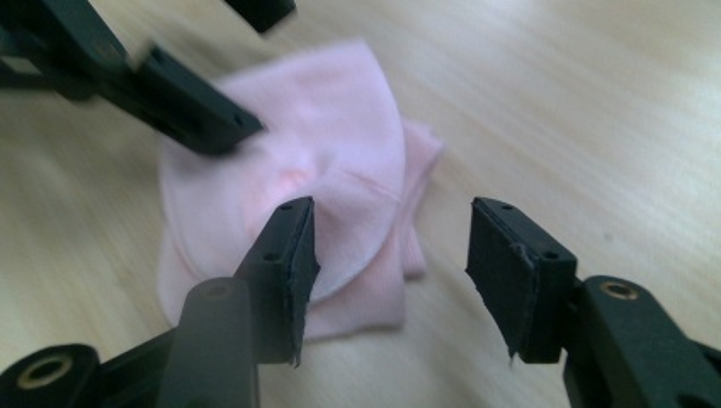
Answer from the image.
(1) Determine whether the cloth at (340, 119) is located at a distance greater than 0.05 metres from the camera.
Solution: Yes
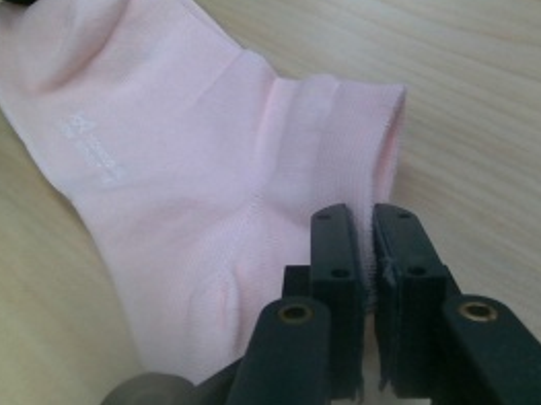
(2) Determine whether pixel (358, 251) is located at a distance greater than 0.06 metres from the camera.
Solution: Yes
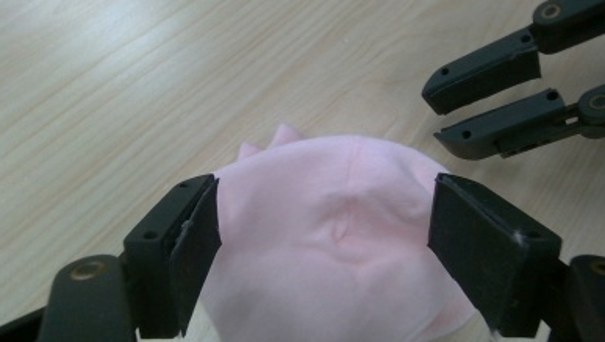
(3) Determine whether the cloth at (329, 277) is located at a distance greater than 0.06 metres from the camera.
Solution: Yes
